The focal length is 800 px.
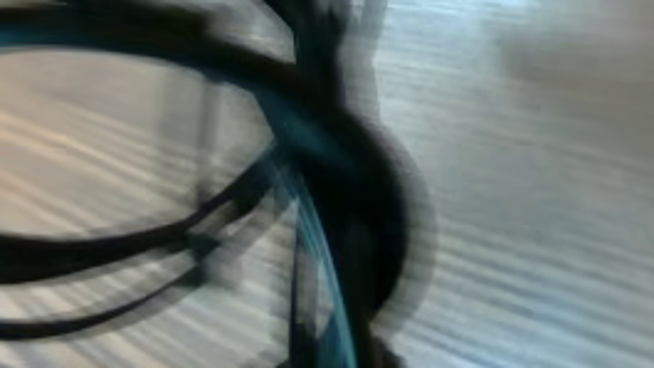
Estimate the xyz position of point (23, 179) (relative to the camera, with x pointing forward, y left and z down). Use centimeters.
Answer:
(39.1, 14.4, -0.3)

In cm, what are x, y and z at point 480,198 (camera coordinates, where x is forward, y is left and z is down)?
(21.8, -4.2, 0.4)

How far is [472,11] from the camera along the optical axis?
21.0 centimetres

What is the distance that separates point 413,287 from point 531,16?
0.287ft

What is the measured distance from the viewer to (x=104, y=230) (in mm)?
350

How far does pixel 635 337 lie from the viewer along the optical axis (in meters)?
0.194

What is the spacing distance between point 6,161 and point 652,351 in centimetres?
32.0

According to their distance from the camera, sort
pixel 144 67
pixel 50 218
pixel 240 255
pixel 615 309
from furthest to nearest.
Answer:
pixel 50 218 → pixel 144 67 → pixel 240 255 → pixel 615 309

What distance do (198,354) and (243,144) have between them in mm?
90

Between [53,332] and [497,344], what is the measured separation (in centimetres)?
24.3

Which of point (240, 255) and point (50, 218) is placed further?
point (50, 218)

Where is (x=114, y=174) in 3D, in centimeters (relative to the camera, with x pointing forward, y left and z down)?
(33.8, 8.7, -0.5)

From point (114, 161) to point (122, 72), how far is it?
38 millimetres

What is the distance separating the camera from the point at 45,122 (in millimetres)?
371

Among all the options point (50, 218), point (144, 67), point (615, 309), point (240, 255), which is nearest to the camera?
point (615, 309)

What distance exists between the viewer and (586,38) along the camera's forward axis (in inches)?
7.48

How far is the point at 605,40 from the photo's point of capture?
0.612 feet

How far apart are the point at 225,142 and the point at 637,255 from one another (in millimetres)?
150

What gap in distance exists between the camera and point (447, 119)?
0.221 m

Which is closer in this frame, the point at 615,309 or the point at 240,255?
the point at 615,309

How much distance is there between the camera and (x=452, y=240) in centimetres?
22.7

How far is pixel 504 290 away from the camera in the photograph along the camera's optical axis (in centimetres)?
21.8

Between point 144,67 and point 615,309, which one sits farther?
point 144,67
